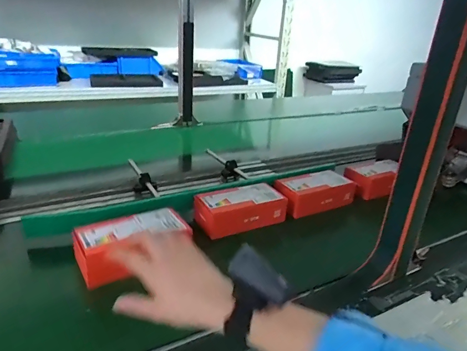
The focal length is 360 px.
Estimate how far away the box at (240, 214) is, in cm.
75.8
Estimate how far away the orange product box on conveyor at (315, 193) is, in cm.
85.7
